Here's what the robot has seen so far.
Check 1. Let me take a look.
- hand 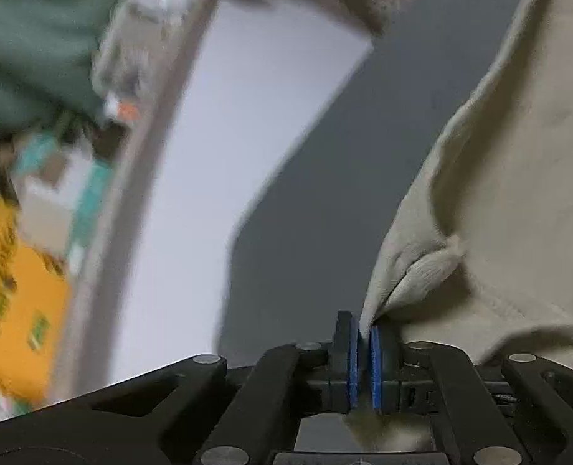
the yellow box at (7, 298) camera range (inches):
29.5
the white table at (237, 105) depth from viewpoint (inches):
30.9
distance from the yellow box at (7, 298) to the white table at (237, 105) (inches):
22.0
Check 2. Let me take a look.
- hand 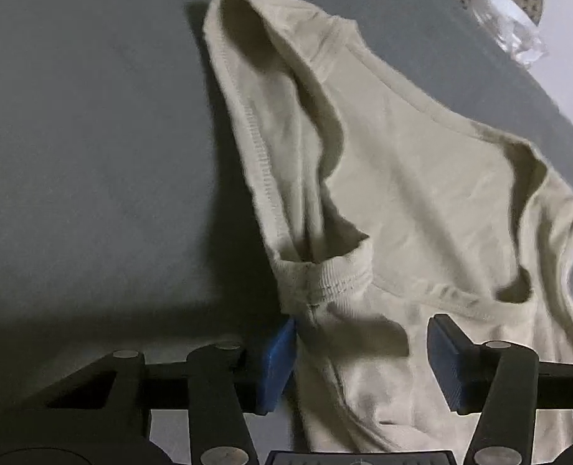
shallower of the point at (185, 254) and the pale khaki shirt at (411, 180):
point at (185, 254)
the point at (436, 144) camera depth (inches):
12.1
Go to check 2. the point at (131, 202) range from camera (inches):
8.1
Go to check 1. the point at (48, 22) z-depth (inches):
38.2
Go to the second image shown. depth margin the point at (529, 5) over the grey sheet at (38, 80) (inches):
40.5
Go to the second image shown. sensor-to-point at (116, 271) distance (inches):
7.5
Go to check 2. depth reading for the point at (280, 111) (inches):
9.8
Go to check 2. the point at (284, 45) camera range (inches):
10.2
